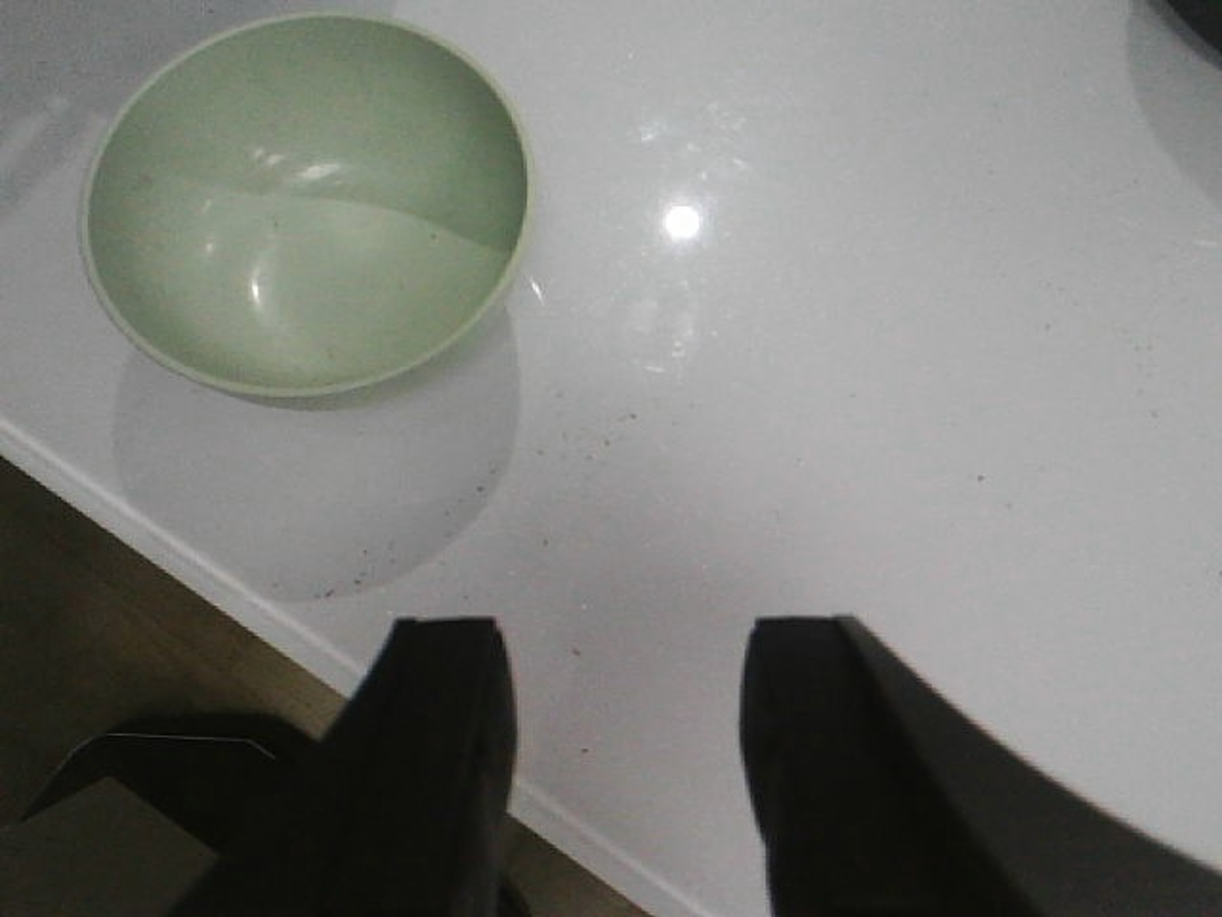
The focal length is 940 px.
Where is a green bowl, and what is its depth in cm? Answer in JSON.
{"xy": [304, 201], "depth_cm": 33.5}
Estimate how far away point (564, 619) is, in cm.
30.1
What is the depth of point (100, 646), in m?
0.962
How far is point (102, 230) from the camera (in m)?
0.279
